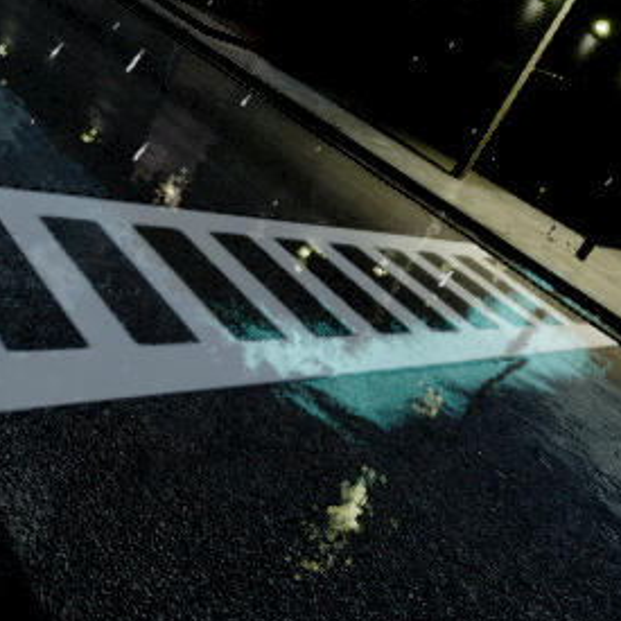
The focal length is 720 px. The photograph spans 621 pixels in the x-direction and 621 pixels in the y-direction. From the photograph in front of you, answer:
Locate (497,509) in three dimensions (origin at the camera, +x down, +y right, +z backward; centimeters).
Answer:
(148, 138, -587)

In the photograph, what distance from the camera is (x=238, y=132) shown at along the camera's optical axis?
40.8ft

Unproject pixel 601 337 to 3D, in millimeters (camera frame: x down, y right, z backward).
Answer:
(361, 4357, -11842)

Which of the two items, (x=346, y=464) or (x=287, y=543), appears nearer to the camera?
(x=287, y=543)

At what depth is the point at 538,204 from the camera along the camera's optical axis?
2604cm

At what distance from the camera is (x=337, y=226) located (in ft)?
33.8

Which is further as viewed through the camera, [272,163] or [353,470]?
[272,163]

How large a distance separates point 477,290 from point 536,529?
5390 mm

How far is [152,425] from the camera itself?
4.58 meters

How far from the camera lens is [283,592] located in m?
4.00

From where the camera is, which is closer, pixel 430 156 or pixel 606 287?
pixel 606 287

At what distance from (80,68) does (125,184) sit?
4522 millimetres

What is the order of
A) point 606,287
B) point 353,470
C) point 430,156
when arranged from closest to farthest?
point 353,470 → point 606,287 → point 430,156

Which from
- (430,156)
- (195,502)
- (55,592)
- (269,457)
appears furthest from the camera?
(430,156)

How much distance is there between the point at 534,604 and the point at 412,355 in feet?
9.67

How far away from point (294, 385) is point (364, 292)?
2.84m

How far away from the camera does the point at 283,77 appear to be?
1883 cm

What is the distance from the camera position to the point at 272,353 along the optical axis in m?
6.19

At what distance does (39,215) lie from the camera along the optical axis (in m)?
6.21

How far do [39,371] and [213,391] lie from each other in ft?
4.28

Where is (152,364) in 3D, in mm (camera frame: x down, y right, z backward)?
(384, -1152, -5148)

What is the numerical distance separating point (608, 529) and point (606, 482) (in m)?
0.87

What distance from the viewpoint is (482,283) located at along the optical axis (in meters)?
11.3
